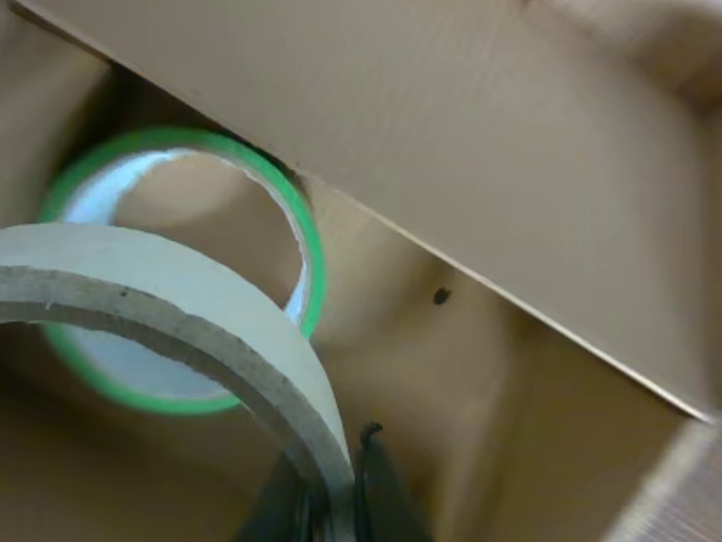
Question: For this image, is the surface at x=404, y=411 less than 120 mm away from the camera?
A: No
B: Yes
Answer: A

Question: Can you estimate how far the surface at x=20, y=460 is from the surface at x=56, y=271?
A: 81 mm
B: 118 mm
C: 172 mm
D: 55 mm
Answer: C

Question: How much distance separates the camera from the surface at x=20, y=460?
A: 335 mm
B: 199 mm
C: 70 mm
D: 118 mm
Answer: B

